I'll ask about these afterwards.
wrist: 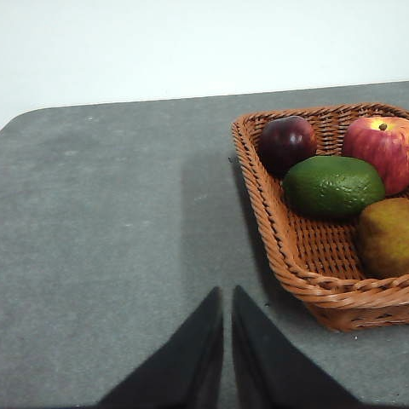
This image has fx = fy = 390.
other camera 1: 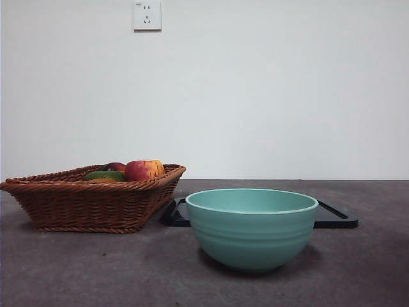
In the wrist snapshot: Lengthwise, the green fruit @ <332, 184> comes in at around 8.5 cm.
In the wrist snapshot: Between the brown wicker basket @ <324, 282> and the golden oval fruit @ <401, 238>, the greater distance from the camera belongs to the golden oval fruit.
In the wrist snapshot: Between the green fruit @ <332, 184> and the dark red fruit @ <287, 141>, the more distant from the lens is the dark red fruit.
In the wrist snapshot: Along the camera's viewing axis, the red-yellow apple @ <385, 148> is 33.6 cm out.
